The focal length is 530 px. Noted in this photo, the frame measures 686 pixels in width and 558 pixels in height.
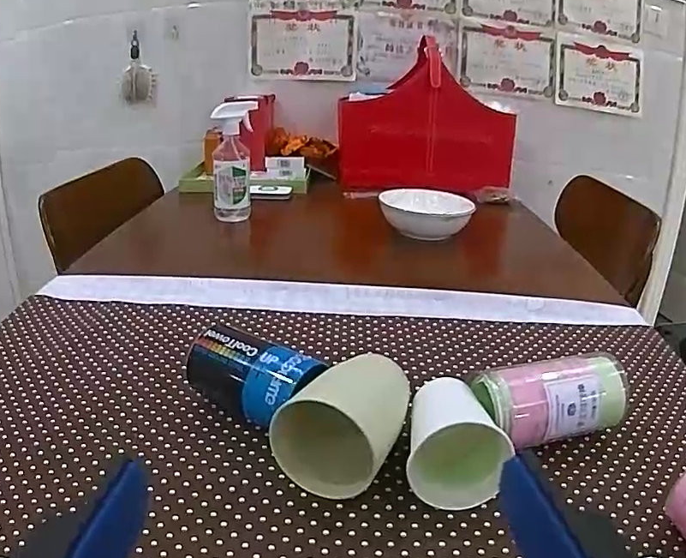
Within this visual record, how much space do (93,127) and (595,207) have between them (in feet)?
4.521

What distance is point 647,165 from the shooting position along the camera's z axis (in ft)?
4.536

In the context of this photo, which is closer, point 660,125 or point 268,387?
point 268,387

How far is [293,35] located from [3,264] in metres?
1.169

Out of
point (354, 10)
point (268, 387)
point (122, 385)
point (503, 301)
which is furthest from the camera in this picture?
point (354, 10)

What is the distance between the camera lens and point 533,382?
15.19 inches

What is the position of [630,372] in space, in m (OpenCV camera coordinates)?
(0.326, 0.099, 0.525)

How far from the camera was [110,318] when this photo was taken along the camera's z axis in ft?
1.925

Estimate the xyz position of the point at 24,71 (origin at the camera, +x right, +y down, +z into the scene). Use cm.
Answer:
(-96.8, -66.5, 132.3)

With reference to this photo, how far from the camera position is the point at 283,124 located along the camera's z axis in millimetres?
1389

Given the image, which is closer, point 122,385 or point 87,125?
point 122,385

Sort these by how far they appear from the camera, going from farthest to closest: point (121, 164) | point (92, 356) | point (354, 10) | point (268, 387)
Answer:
point (354, 10) > point (121, 164) > point (92, 356) > point (268, 387)

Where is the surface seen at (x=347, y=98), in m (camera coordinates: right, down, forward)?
(0.013, -0.442, 1.236)

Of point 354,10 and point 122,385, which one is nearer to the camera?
point 122,385

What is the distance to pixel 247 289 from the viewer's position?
2.221 ft

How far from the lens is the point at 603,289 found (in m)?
0.747

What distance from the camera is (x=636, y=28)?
123.2 centimetres

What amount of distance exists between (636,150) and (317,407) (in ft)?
4.684

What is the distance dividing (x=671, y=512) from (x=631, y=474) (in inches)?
2.53

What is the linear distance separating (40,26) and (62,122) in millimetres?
322

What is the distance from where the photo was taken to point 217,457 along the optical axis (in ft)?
1.259

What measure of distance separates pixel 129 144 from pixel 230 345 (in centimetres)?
121.0

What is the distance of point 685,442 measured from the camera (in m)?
0.407
